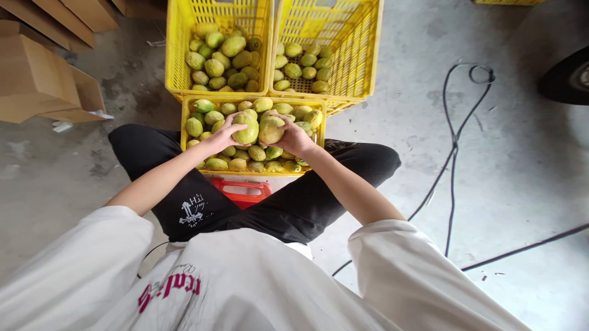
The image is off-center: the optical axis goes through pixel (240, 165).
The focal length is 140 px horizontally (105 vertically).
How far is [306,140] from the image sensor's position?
0.295m

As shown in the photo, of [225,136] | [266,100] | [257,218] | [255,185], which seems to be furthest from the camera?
[255,185]

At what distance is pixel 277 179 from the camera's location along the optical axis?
2.482 ft

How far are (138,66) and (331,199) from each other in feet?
3.633

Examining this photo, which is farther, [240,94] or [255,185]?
[255,185]

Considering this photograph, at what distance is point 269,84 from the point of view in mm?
475

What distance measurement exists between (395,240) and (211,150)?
341 millimetres

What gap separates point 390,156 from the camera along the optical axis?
276mm

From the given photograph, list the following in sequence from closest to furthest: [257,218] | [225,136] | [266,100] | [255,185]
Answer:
1. [225,136]
2. [257,218]
3. [266,100]
4. [255,185]

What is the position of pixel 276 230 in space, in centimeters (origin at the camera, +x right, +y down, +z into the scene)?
(8.1, 19.4, 32.2)

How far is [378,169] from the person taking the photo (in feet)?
0.903

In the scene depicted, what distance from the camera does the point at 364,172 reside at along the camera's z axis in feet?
0.913

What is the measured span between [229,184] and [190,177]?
1.103ft

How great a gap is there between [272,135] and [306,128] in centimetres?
19.5

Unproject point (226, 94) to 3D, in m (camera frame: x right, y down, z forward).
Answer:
(-0.048, -0.318, 0.480)

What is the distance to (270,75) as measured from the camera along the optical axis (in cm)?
47.6

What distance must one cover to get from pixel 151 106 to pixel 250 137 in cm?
70.0

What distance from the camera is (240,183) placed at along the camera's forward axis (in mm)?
658

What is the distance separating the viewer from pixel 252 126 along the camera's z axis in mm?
320

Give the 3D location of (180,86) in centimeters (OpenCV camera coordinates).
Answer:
(-23.4, -41.0, 55.7)

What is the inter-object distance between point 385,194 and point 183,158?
3.573 ft

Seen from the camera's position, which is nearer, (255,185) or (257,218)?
(257,218)
